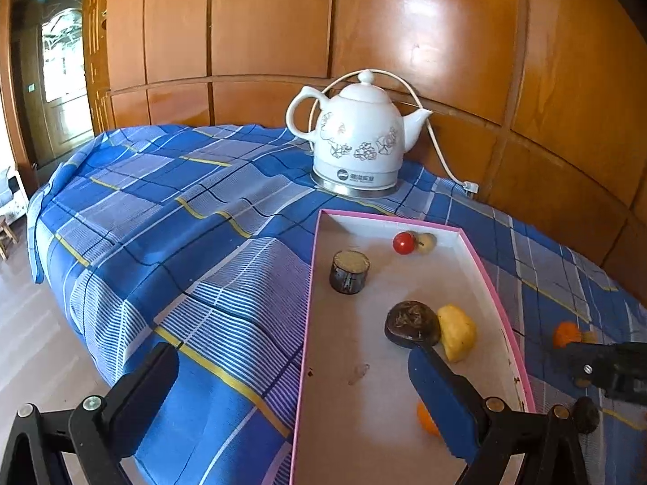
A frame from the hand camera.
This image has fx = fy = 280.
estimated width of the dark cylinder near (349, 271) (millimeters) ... 34
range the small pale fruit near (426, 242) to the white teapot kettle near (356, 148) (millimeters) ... 168
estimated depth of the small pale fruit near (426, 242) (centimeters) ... 29
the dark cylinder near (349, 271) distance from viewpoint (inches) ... 9
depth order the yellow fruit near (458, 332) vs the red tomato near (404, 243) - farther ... red tomato
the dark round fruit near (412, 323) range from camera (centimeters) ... 20
